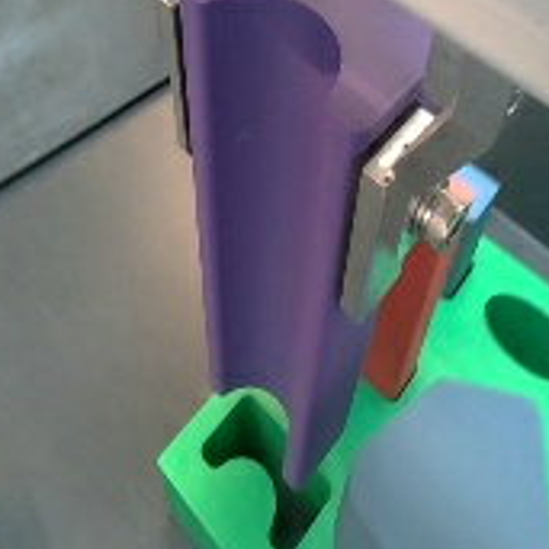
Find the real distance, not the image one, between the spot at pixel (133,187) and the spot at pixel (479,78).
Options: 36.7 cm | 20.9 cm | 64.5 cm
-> 36.7 cm
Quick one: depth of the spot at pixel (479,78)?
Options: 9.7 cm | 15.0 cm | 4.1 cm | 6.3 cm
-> 9.7 cm
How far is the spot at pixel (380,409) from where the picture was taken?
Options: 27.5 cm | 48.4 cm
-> 27.5 cm
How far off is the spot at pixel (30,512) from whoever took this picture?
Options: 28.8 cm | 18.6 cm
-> 28.8 cm
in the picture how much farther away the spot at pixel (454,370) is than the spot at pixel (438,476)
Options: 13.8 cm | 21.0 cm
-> 13.8 cm
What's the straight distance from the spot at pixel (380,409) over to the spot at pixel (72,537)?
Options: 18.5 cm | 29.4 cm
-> 18.5 cm
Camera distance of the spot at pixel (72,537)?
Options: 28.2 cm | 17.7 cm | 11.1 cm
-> 28.2 cm
